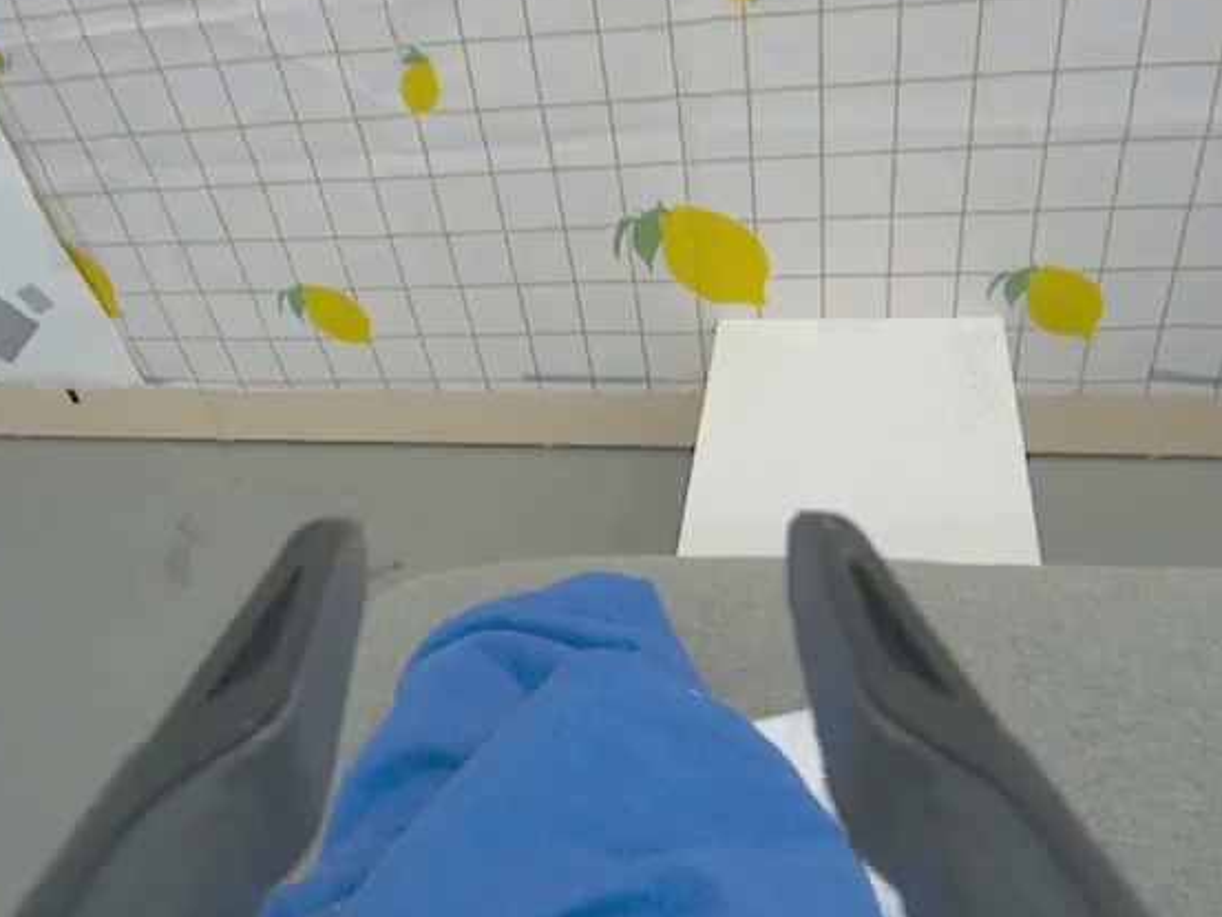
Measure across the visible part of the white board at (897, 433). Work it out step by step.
Actual span ~ 19.4 cm
Edge pixels: (699, 433), (1022, 433)
Apparent span = 1022 - 699 = 323 px
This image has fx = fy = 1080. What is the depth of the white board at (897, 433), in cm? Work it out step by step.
Depth = focal length * actual span / apparent span = 1080 * 19.4 / 323 = 64.9 cm
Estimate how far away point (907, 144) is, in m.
0.67
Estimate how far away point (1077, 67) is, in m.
0.61
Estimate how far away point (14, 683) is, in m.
0.82
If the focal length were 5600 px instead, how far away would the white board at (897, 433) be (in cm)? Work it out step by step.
Depth = focal length * actual span / apparent span = 5600 * 19.4 / 323 = 336.3 cm
